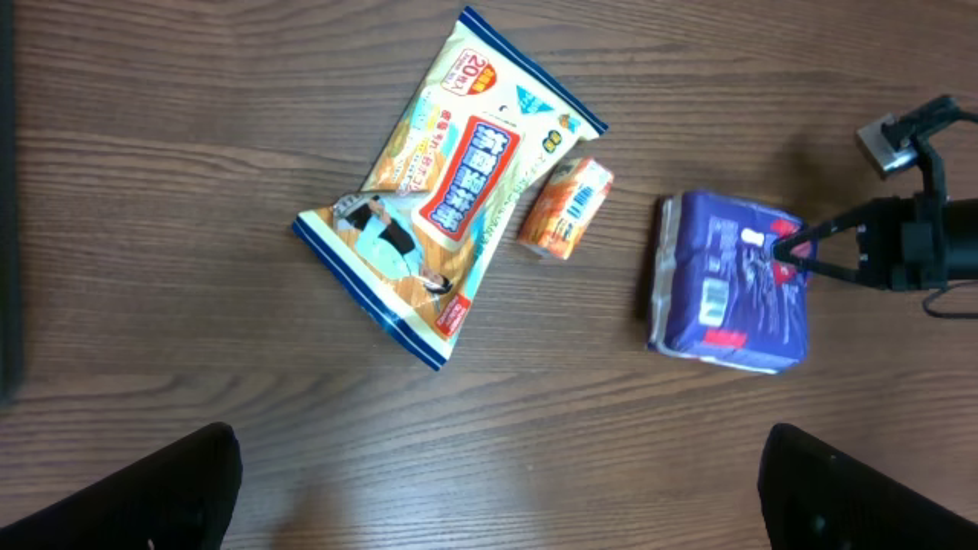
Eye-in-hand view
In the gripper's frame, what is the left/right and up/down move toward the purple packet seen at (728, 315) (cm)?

18.4 centimetres right, 12.3 centimetres down

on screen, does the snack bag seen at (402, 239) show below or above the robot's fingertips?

above

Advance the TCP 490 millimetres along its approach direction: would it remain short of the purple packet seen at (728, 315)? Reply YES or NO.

NO

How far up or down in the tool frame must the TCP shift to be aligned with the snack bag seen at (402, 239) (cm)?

5.2 centimetres down

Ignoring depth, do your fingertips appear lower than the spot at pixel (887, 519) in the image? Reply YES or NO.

NO

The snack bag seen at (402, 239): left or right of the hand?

left

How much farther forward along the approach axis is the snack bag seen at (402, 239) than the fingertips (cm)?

23.9 centimetres

